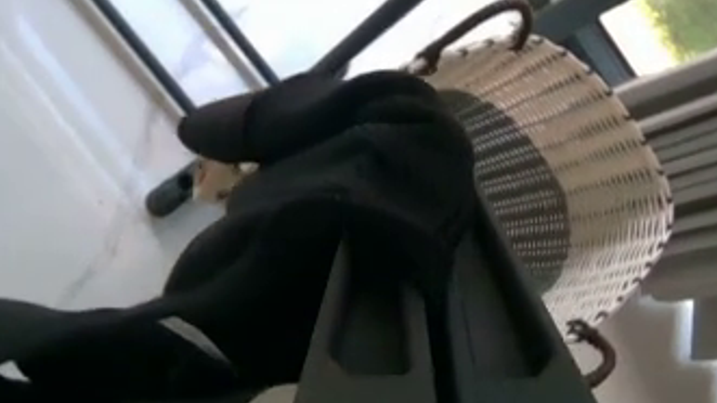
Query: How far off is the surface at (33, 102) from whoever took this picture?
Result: 93.9 centimeters
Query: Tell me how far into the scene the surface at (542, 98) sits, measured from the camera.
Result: 87.1 centimeters
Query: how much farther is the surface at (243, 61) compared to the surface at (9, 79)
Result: 18.2 centimeters
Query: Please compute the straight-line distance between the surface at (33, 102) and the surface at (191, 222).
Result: 26.8 centimeters
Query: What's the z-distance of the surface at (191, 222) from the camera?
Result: 101.3 centimeters
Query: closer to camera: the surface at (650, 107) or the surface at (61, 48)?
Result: The surface at (61, 48)
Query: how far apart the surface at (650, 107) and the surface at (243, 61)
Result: 70.2 centimeters
